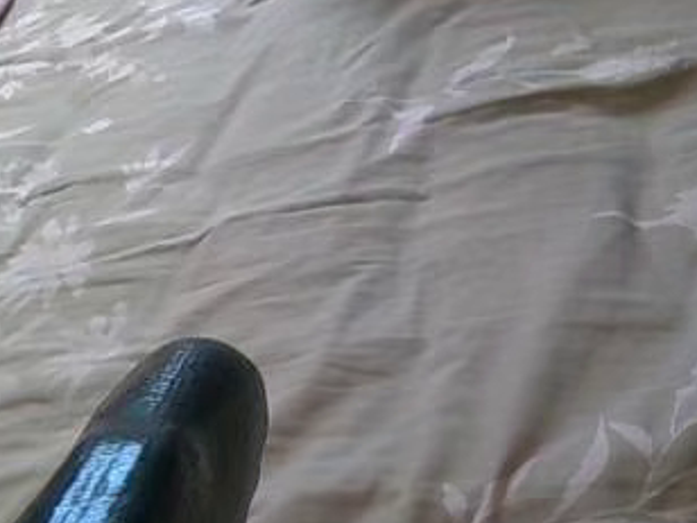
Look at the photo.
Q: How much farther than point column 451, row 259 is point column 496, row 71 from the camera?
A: by 136 millimetres
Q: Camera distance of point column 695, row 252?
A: Roughly 490 millimetres from the viewpoint.
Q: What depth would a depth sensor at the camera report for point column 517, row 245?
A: That's 531 millimetres.
